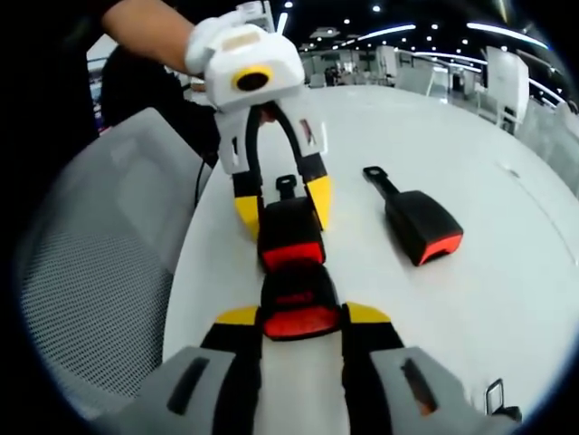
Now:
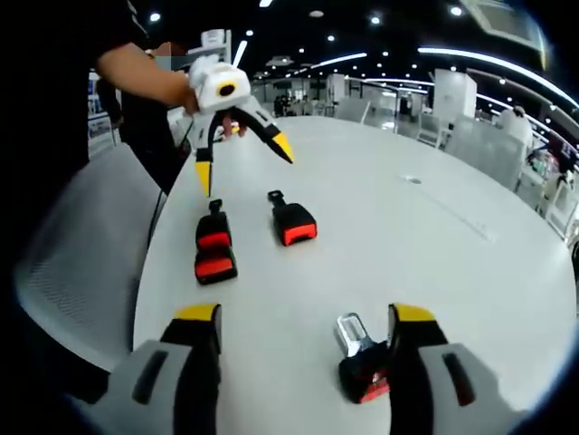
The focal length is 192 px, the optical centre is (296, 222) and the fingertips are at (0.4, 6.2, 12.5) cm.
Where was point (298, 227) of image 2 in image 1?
[442, 241]
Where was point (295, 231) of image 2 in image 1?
[437, 245]
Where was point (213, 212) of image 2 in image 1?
[283, 197]
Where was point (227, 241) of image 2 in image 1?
[318, 256]
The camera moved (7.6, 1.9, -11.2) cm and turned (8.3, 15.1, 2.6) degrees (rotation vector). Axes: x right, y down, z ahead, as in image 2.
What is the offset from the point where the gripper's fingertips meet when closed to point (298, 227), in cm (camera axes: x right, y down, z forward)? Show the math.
In image 1: (442, 241)
Lens distortion: too large to triangulate
Depth ≈ 24.6 cm
Right of the camera = (x − centre x) × depth ÷ focal length = (298 − 296) × 24.6 ÷ 192 = 0.3 cm
Down from the camera = (y − centre y) × depth ÷ focal length = (227 − 222) × 24.6 ÷ 192 = 0.6 cm
From the fingertips = (right, down, depth) − fingertips = (0.3, 0.6, 24.6) − (0.4, 6.2, 12.5) = (-0.1, -5.6, 12.1) cm
Would closing now pinch that exact spot? no
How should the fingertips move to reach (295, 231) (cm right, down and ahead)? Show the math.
In image 1: (437, 245)
Lens distortion: too large to triangulate
Depth ≈ 24.7 cm
Right of the camera = (x − centre x) × depth ÷ focal length = (295 − 296) × 24.7 ÷ 192 = -0.1 cm
Down from the camera = (y − centre y) × depth ÷ focal length = (231 − 222) × 24.7 ÷ 192 = 1.2 cm
From the fingertips = (right, down, depth) − fingertips = (-0.1, 1.2, 24.7) − (0.4, 6.2, 12.5) = (-0.5, -5.0, 12.2) cm
Would closing now pinch that exact spot? no
